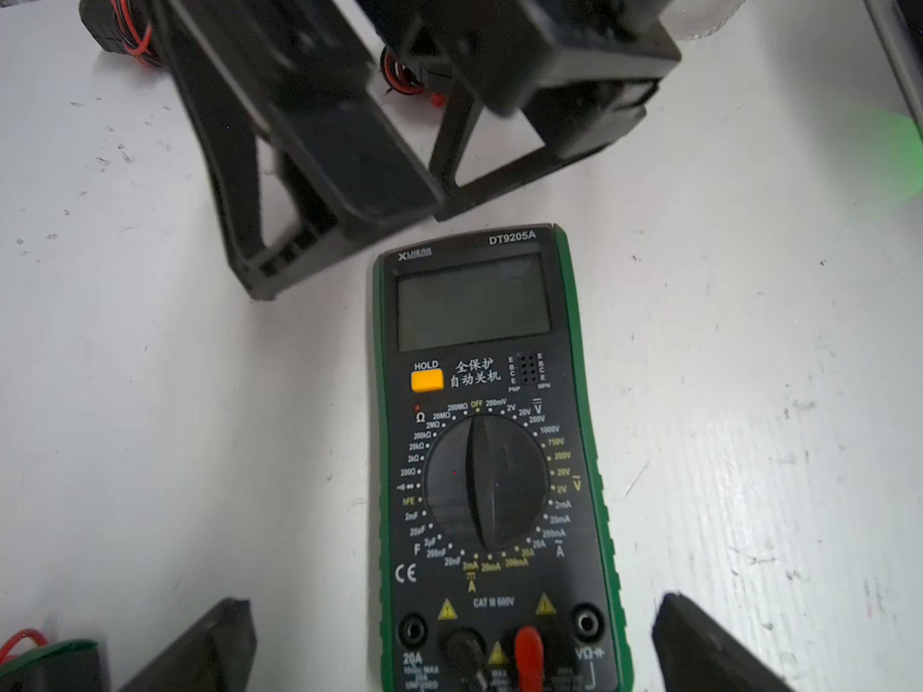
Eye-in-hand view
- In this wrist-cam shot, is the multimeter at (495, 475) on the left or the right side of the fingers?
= right
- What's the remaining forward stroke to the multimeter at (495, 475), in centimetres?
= 5.6
